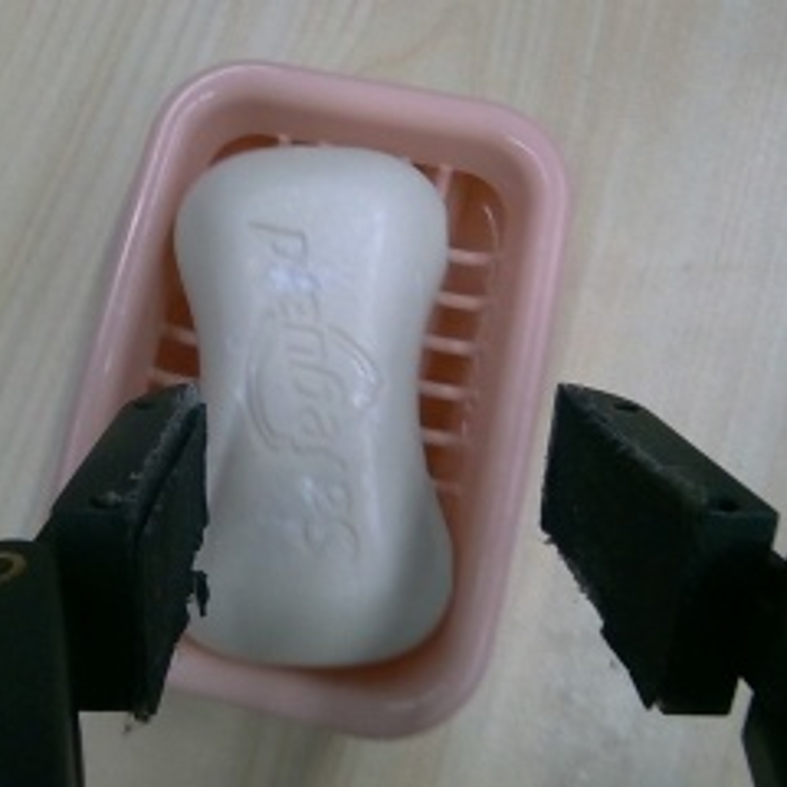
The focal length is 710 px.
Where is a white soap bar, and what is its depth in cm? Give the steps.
Pixel: (313, 221)
Endpoints: (309, 148), (319, 663)
Apparent size = sqrt((319 - 309)^2 + (663 - 148)^2) = 515 px
True size ≈ 9.0 cm
Depth = focal length * true size / apparent size = 710 * 9.0 / 515 = 12.4 cm
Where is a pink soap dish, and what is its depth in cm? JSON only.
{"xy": [254, 106], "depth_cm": 14.6}
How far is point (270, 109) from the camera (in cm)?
14.6
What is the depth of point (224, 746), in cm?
15.5
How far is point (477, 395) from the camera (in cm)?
14.3
